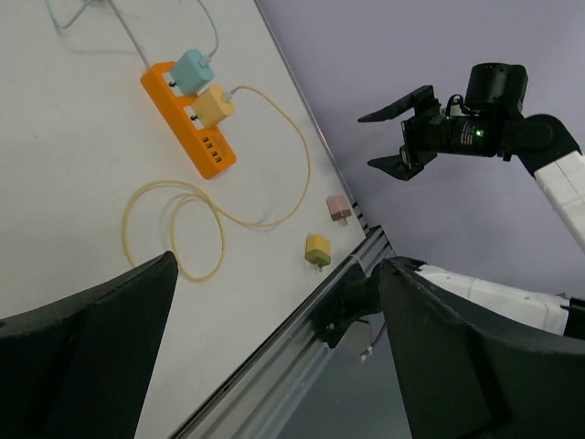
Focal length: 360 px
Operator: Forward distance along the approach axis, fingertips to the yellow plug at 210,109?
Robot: Approximately 32.7 centimeters.
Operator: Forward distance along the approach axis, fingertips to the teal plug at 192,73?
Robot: Approximately 35.0 centimeters.
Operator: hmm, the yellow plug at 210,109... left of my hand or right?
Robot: Left.
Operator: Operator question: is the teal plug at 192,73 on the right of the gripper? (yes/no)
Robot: No.
